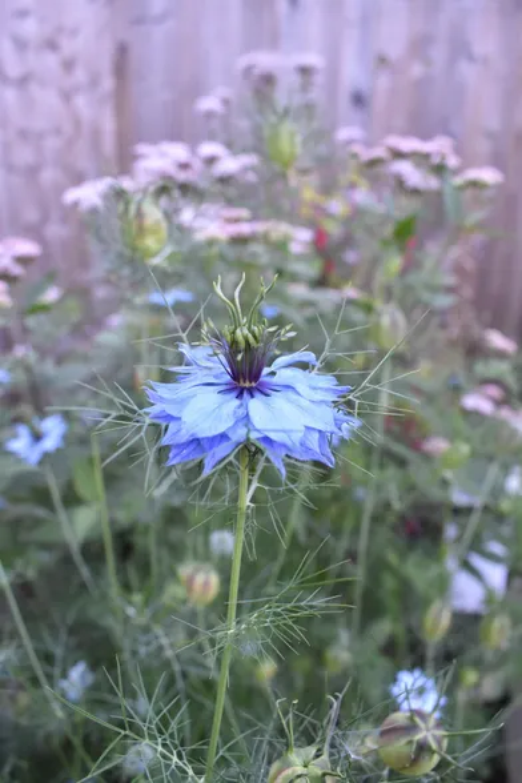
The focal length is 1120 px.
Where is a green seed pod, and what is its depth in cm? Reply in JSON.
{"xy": [412, 743], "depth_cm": 29.4}
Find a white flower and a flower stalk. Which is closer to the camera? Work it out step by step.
White flower: pixel (417, 693), depth ≈ 35.6 cm
Flower stalk: pixel (231, 614), depth ≈ 27.0 cm
Depths: 27.0 < 35.6
Closer: flower stalk
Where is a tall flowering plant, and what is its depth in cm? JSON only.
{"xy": [247, 422], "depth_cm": 25.6}
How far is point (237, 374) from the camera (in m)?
0.27
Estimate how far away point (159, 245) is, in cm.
44.2
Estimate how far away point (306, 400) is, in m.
0.27
